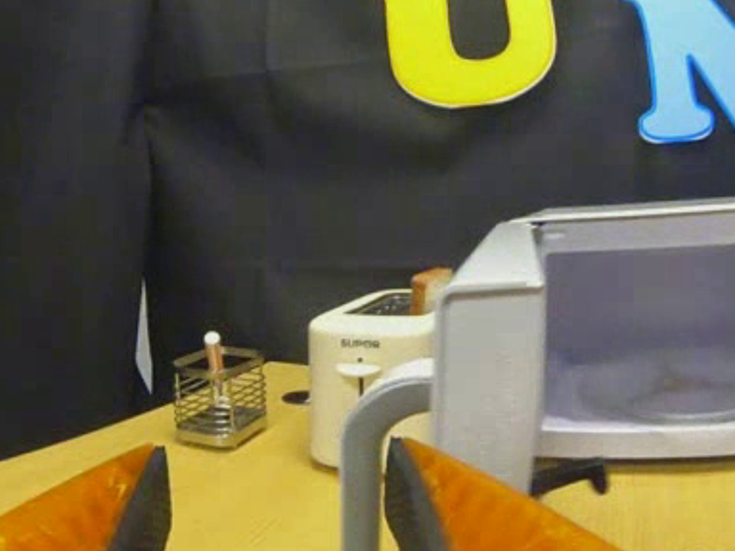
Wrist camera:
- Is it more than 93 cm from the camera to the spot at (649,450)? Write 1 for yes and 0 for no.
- 0
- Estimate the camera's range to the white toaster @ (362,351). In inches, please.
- 20.7 in
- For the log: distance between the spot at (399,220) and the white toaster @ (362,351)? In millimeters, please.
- 498 mm
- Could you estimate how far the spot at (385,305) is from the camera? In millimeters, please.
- 621 mm
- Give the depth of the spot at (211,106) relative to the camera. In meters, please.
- 1.090 m
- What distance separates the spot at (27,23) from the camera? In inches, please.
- 33.9 in
